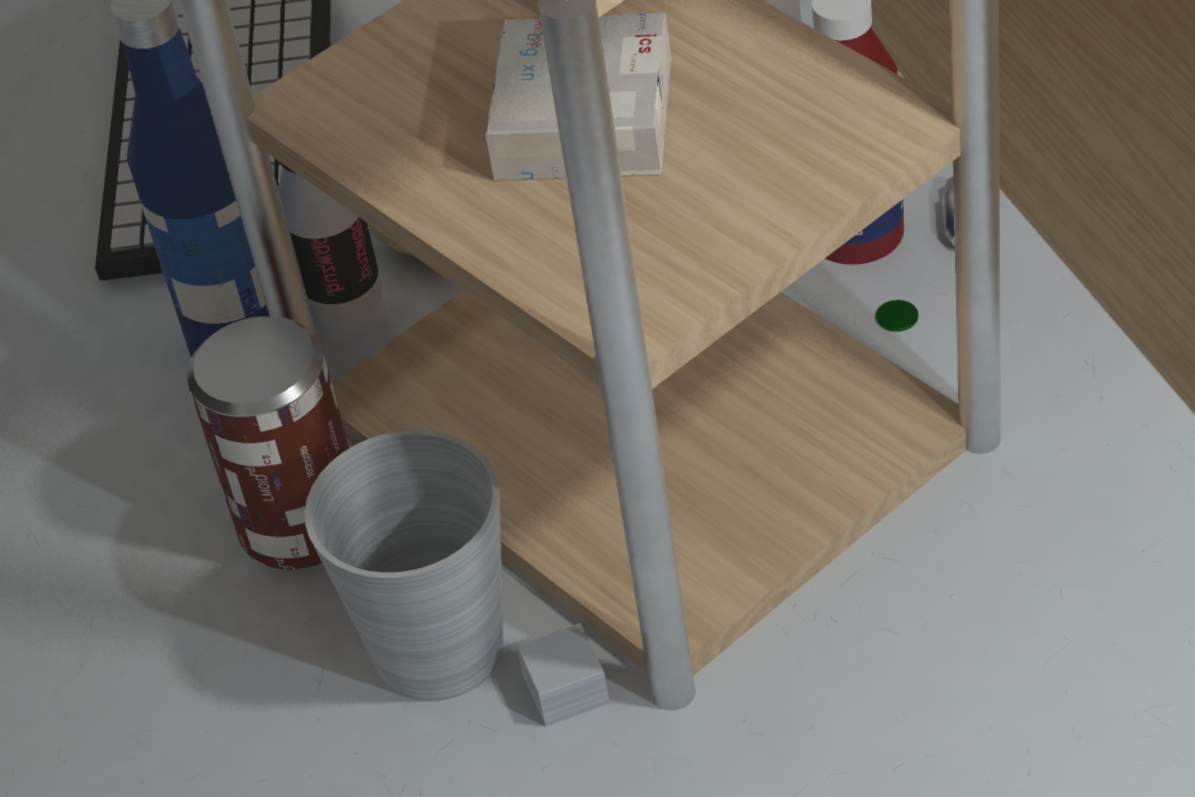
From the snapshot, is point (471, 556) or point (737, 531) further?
point (737, 531)

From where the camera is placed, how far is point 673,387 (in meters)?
1.35

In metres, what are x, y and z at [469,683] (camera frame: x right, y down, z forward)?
(-0.061, 0.136, 1.242)

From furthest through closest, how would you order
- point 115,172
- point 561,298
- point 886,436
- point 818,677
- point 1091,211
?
point 1091,211, point 115,172, point 886,436, point 818,677, point 561,298

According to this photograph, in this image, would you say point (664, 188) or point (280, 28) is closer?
point (664, 188)

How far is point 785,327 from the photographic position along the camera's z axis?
1371mm

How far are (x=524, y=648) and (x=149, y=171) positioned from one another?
0.31 meters

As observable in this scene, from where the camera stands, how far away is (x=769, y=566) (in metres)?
1.26

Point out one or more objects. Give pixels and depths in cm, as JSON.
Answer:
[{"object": "coin", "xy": [896, 315], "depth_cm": 138.6}, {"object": "bottle", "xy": [332, 261], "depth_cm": 138.1}]

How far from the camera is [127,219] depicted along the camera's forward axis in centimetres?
148.9

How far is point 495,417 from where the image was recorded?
1350 millimetres

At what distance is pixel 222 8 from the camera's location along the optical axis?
1.19 metres

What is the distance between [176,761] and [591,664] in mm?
203

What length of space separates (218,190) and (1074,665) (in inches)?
19.16

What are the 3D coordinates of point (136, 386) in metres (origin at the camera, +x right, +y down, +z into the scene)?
(-0.250, -0.006, 1.418)

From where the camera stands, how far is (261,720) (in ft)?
4.10

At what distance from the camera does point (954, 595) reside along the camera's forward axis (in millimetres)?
1254
